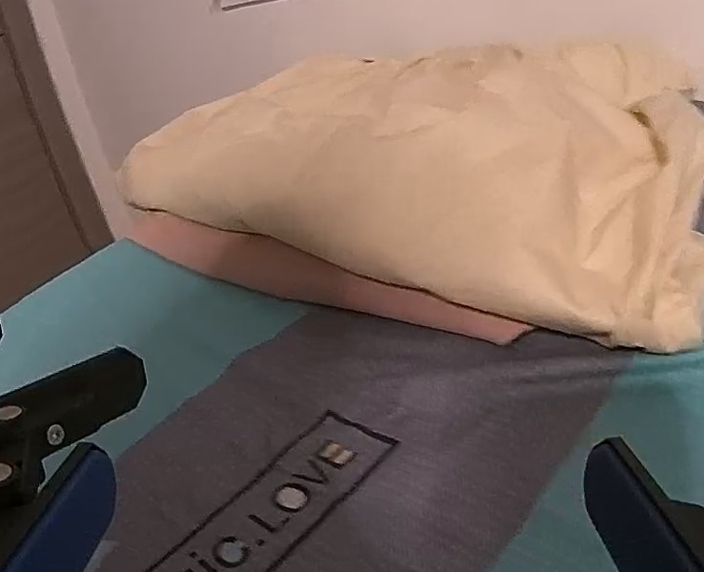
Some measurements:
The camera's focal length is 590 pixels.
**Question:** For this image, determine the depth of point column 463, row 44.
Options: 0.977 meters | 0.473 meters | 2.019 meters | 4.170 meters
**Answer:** 0.473 meters

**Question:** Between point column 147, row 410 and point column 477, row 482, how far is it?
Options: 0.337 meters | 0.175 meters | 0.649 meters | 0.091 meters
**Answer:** 0.175 meters

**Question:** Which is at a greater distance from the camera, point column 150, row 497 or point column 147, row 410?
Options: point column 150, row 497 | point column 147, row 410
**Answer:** point column 147, row 410

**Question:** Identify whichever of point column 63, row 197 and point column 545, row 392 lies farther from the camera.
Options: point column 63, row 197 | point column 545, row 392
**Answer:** point column 63, row 197

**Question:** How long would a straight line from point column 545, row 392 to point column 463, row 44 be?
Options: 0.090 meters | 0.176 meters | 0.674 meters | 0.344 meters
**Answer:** 0.344 meters

